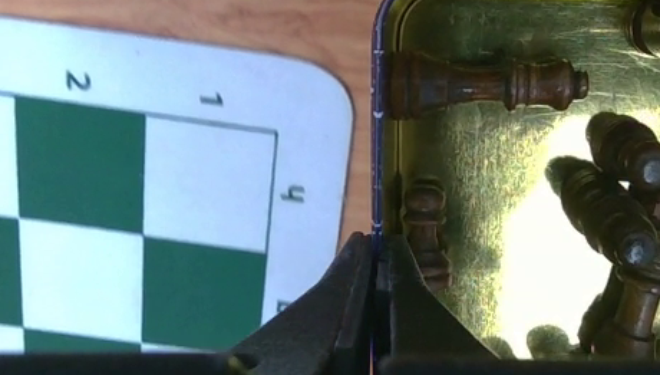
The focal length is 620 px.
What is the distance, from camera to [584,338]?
17.6cm

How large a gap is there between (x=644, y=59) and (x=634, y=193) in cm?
3.5

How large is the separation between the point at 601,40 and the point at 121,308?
6.38 inches

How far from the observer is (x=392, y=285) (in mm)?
105

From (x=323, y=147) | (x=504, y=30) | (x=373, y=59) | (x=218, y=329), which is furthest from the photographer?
(x=218, y=329)

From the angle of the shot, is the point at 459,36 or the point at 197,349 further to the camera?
the point at 197,349

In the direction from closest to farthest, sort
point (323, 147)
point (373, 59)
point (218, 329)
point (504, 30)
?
point (373, 59)
point (504, 30)
point (323, 147)
point (218, 329)

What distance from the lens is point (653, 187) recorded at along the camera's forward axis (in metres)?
0.146

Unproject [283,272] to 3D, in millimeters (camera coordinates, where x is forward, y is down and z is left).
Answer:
(192, 26, 13)

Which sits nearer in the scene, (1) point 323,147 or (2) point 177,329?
(1) point 323,147

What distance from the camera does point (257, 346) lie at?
0.269ft

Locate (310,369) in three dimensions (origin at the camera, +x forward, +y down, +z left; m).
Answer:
(0.070, 0.020, 0.002)

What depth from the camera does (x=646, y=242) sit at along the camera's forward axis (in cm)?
13.9

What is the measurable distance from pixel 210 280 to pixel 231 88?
60 mm

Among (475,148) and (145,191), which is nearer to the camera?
(475,148)

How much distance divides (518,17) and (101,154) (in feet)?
0.404

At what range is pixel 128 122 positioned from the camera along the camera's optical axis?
0.182m

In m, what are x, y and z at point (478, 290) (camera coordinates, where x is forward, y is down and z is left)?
(0.178, 0.030, -0.044)

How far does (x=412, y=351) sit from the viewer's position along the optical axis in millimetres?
78

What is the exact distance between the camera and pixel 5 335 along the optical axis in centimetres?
20.8

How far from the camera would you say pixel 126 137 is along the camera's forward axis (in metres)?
0.183

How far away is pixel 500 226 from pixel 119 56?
116 millimetres
